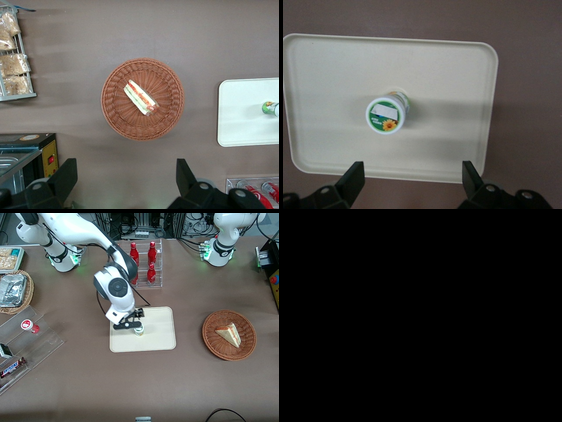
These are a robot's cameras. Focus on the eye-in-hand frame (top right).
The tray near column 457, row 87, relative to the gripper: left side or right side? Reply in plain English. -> In this image, the tray near column 457, row 87 sits on the gripper's right.
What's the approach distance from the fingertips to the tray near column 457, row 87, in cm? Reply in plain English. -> Looking down the gripper's axis, the fingertips are behind the tray near column 457, row 87 by 16.2 cm.
